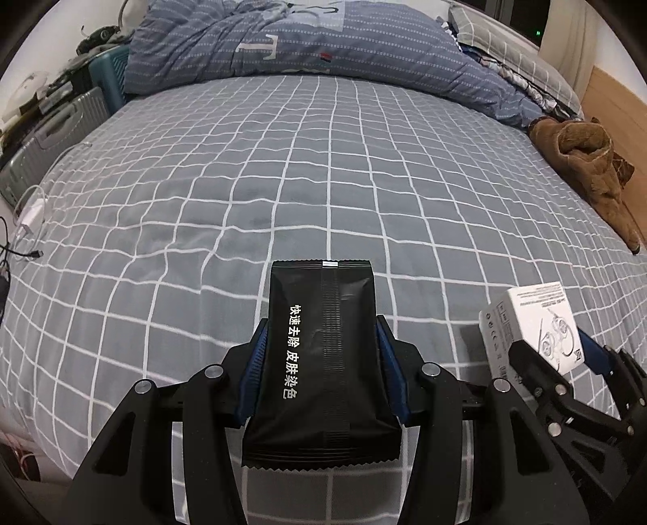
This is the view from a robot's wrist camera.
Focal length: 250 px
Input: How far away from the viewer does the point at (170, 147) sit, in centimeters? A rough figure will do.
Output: 31 cm.
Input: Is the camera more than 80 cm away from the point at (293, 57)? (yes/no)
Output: No.
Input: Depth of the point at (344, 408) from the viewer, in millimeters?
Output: 83 mm.
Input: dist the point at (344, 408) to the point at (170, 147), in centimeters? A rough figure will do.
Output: 41 cm.
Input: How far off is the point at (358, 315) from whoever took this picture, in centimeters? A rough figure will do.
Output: 11 cm.
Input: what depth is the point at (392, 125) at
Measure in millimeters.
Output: 388 mm.
